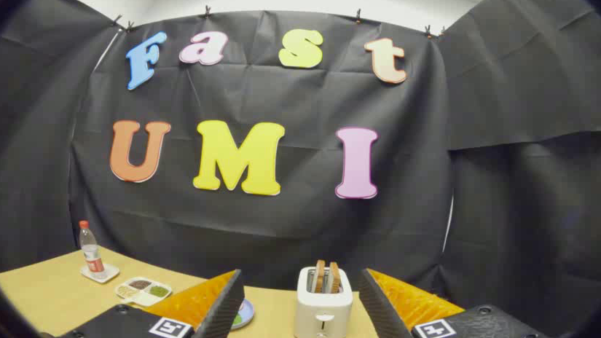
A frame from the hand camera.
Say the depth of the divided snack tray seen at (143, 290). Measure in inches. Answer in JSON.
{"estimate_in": 18.8}
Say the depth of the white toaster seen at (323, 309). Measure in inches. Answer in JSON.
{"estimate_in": 14.9}
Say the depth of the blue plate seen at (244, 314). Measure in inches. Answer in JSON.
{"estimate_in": 19.5}
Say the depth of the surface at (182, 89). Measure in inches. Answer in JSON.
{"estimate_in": 33.8}
